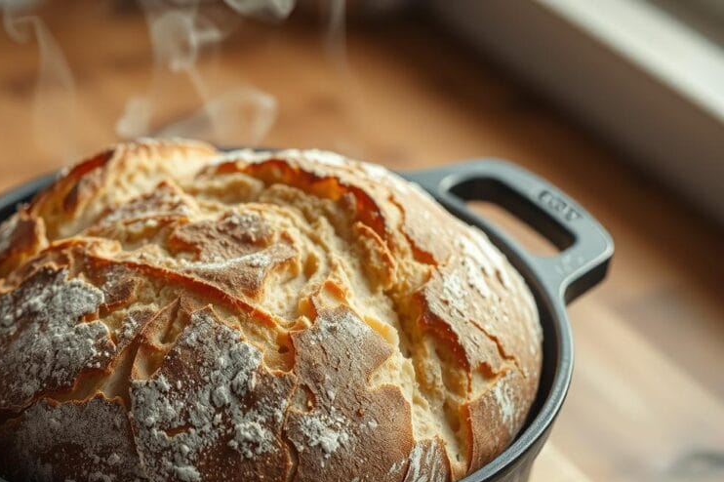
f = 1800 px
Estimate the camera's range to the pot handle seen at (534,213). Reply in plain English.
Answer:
About 68.8 cm from the camera.
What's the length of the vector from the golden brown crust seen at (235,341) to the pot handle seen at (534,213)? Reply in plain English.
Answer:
Straight line: 17.3 cm.
